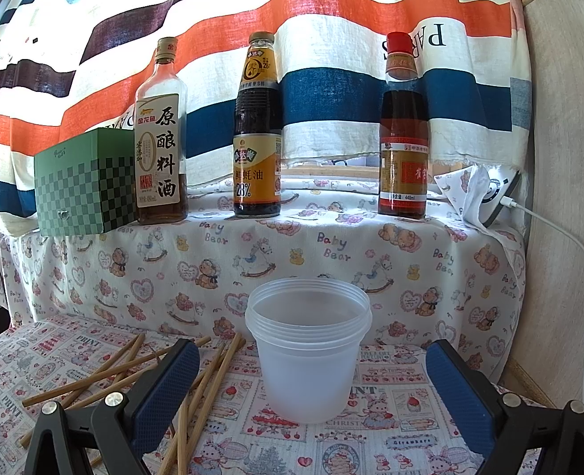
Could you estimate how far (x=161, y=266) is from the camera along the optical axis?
307 mm

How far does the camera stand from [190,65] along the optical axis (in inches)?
12.19

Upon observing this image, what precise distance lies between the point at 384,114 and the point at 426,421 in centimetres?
34.5

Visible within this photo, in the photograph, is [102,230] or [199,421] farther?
[102,230]

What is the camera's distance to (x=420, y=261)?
27.7 centimetres

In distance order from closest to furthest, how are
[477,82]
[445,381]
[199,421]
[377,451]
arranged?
[445,381] → [377,451] → [199,421] → [477,82]

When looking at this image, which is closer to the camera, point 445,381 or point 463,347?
point 445,381

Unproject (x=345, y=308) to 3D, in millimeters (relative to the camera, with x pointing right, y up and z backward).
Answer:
(46, -61, -228)

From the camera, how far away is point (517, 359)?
231mm

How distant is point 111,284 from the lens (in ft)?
1.029

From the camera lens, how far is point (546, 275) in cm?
20.5

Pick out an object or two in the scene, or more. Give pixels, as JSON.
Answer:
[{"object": "clear plastic cup", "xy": [309, 350]}]

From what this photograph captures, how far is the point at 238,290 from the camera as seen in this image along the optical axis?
0.305 meters

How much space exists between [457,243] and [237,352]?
0.282m

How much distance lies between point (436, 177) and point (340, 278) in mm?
228

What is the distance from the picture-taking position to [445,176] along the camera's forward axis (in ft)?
1.135

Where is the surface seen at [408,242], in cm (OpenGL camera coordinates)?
(12.5, -0.4, -27.3)

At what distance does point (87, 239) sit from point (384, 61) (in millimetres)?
480
